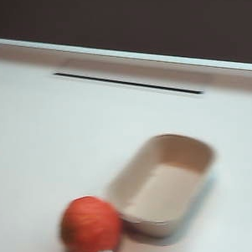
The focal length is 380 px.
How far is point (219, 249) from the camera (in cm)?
47.7
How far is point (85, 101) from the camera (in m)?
0.82
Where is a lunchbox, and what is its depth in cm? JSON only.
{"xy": [165, 184], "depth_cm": 57.9}
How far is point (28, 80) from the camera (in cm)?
92.2
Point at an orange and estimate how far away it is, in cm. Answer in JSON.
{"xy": [90, 228], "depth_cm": 44.0}
